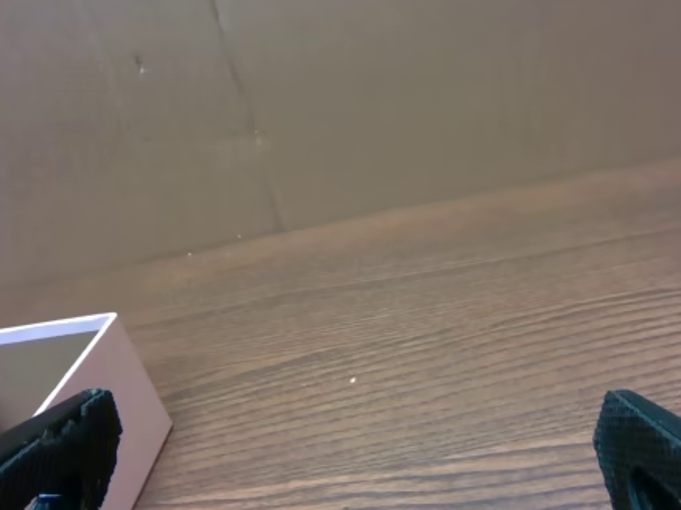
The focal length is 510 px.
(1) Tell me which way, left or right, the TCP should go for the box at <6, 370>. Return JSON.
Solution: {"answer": "left"}
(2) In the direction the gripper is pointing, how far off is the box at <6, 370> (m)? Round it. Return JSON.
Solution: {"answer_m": 0.21}
